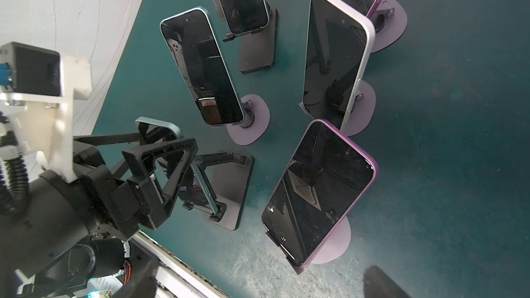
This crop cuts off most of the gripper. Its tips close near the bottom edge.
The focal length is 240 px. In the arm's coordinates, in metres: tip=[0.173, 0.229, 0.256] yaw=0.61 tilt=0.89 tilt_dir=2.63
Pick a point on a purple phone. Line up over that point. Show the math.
Purple phone: pixel (330, 173)
Spot straight below the gripper: (348, 243)
Offset right in the image ≈ 0.009 m (measured parallel to the ground, though from here the point appears left of the landing spot)
Offset up in the image ≈ 0.062 m
Image right, in the arm's axes = (cos(yaw), sin(yaw)) = (cos(0.61), sin(0.61)) = (0.820, 0.573)
Image up, in the arm's axes = (-sin(yaw), cos(yaw)) = (-0.573, 0.820)
Move = offset right * image right + offset up * image up = 0.009 * (0.820, 0.573) + 0.062 * (-0.573, 0.820) = (-0.028, 0.056) m
Goal = tip + move = (0.173, 0.229) + (-0.028, 0.056) = (0.145, 0.285) m
Distance to move = sqrt((-0.028)^2 + 0.056^2) = 0.063 m
Lined up before moving (within 0.02 m)? 0.063 >= 0.02, so no
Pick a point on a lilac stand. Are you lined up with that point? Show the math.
Lilac stand: pixel (244, 136)
Spot straight below the gripper: (348, 243)
Offset right in the image ≈ -0.151 m
Offset up in the image ≈ 0.158 m
Image right, in the arm's axes = (cos(yaw), sin(yaw)) = (cos(0.61), sin(0.61)) = (0.820, 0.573)
Image up, in the arm's axes = (-sin(yaw), cos(yaw)) = (-0.573, 0.820)
Move = offset right * image right + offset up * image up = -0.151 * (0.820, 0.573) + 0.158 * (-0.573, 0.820) = (-0.214, 0.043) m
Goal = tip + move = (0.173, 0.229) + (-0.214, 0.043) = (-0.041, 0.272) m
Distance to move = sqrt((-0.214)^2 + 0.043^2) = 0.218 m
Lined up (within 0.02 m)? 0.218 >= 0.02, so no
